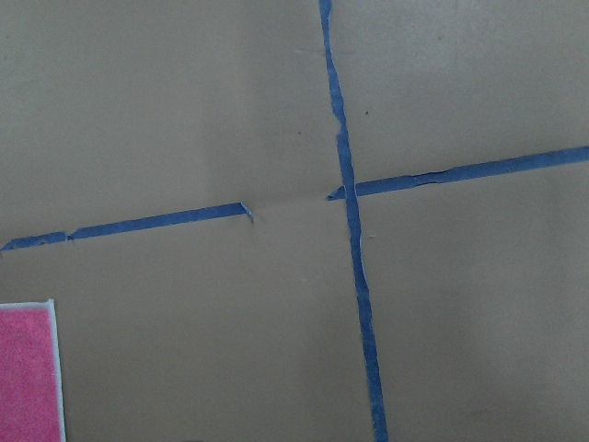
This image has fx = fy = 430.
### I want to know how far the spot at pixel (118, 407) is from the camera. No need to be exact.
Roughly 38 cm.

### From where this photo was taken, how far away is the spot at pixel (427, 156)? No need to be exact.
32 cm or so.

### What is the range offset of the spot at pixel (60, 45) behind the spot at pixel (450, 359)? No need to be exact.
Approximately 10 cm.

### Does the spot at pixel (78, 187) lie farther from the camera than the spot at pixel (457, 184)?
Yes

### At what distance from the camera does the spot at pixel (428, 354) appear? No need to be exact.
31 cm.

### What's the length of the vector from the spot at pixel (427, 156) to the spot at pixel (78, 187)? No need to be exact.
They're about 32 cm apart.

